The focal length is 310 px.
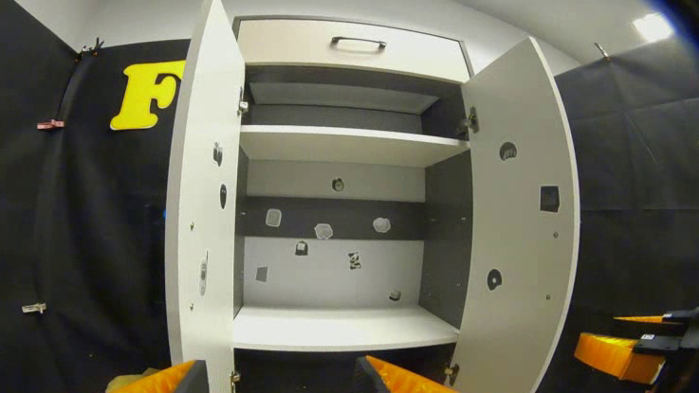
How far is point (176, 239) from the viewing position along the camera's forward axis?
243 mm

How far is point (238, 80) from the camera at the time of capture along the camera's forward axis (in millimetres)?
474

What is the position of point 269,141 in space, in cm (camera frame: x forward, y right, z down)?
(56.3, -14.9, -12.3)

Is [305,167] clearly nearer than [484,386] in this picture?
No

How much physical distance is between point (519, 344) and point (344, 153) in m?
0.55

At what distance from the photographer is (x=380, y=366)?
0.13 m

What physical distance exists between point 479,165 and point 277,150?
417 mm

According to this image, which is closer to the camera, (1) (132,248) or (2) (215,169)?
(2) (215,169)

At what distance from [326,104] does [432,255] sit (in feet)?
1.70

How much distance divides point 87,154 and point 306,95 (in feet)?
2.37

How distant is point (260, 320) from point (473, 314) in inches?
17.40

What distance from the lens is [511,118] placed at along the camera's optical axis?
1.444 ft

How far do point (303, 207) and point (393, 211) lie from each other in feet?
0.77

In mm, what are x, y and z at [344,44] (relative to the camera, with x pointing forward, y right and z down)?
(540, 9, -346)

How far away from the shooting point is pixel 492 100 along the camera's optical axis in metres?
0.49

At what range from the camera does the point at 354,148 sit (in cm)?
62.6

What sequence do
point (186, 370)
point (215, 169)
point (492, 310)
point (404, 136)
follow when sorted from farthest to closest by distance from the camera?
point (404, 136)
point (492, 310)
point (215, 169)
point (186, 370)

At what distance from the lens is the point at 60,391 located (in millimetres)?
468

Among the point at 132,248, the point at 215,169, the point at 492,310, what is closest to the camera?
the point at 215,169

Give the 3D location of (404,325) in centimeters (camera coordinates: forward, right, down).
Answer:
(61.3, 13.6, 31.6)

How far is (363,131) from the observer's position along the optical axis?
53.5 cm

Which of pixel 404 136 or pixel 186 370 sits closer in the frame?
pixel 186 370

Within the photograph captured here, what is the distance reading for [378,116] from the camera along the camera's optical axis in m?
0.83
